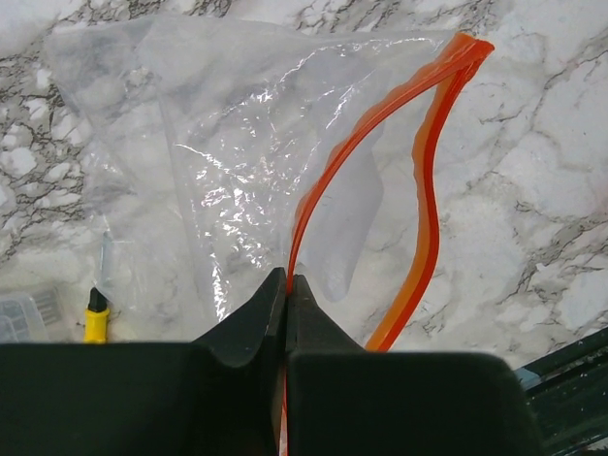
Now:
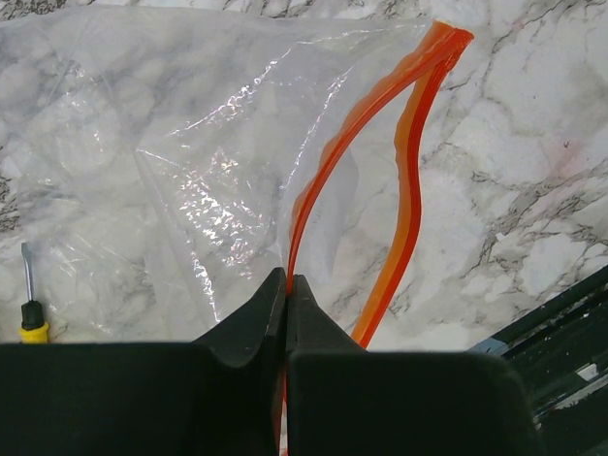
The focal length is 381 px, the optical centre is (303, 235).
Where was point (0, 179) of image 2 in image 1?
[80, 173]
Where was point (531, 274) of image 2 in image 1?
[570, 307]
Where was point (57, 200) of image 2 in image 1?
[125, 196]
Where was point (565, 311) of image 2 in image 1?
[604, 350]
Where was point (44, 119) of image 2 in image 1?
[124, 123]
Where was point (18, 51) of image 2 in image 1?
[111, 64]
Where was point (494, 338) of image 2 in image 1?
[526, 368]
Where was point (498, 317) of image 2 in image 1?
[533, 348]
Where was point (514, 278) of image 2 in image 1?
[552, 310]
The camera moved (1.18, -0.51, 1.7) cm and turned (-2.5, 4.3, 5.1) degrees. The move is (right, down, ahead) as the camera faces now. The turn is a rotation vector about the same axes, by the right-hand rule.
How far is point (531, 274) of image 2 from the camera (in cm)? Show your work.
In image 1: (570, 307)
Lens distortion: small
Corrected for the turn = (570, 307) rotated by (2.5, -4.3, -5.1) degrees = (532, 265)
Disparity in y = 265 - 274 = -9 px, too small to triangulate
Estimated depth: about 30.5 cm
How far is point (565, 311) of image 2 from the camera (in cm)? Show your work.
In image 1: (604, 350)
Lens distortion: small
Corrected for the turn = (604, 350) rotated by (2.5, -4.3, -5.1) degrees = (565, 302)
Disparity in y = 302 - 311 = -9 px, too small to triangulate
Estimated depth: about 31.6 cm
